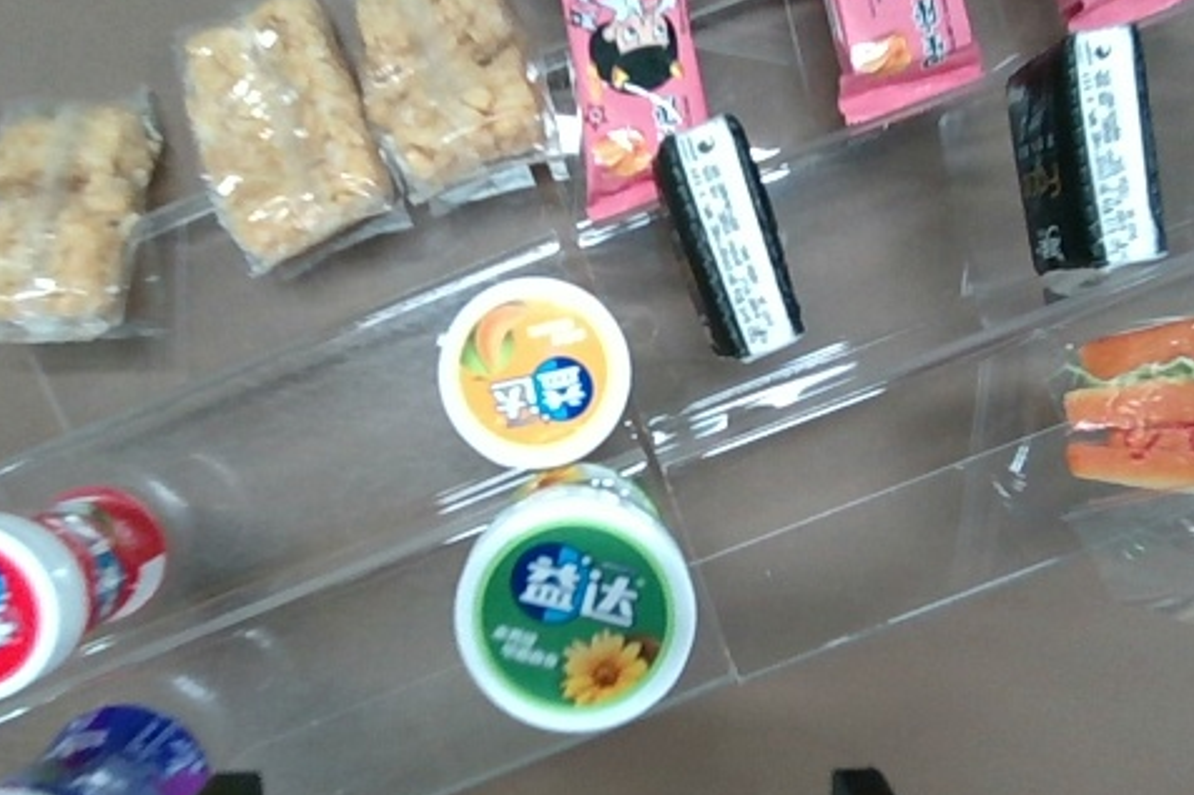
The green gum is roughly 0.06 metres across.
Comparing the orange-lidded bottle with the green gum, the nearer to the camera is the green gum.
Measured point to point, the orange-lidded bottle at (535, 372) and the green gum at (575, 600) are 0.08 metres apart.
